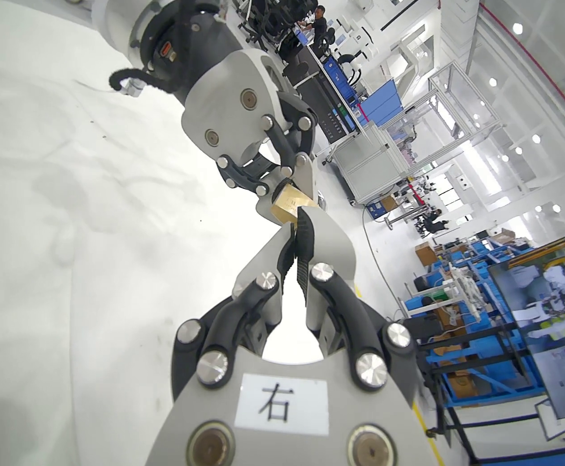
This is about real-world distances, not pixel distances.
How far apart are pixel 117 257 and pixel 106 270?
0.02 meters

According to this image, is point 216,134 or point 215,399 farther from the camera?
point 216,134

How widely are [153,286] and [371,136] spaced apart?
3.42 meters

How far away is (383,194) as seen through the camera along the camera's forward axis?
131.93 inches

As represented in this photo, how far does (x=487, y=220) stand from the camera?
5420mm

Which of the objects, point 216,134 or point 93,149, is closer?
point 216,134

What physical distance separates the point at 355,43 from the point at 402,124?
1779 millimetres

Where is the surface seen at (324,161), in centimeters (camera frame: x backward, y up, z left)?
(-316.0, 109.4, -65.0)

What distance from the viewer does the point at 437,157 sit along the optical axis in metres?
2.53

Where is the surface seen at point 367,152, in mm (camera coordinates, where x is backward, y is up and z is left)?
(-3015, 1184, -1262)

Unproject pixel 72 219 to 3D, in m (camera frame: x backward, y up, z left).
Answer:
(-0.190, 0.013, 0.199)

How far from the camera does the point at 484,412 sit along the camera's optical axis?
7.178 feet

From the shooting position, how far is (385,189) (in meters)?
3.10

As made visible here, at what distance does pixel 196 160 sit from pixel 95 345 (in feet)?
0.88

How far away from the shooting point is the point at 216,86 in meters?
0.14

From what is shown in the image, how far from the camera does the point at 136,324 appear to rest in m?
0.19

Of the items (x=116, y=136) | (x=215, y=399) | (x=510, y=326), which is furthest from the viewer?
(x=510, y=326)

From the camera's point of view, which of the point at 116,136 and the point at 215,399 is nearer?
the point at 215,399

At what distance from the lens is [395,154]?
2834mm

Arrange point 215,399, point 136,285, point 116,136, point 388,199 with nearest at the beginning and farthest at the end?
point 215,399
point 136,285
point 116,136
point 388,199

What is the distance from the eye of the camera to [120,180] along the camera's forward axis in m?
0.24

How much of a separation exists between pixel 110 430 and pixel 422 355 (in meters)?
2.67

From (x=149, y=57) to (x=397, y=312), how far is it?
122.06 inches
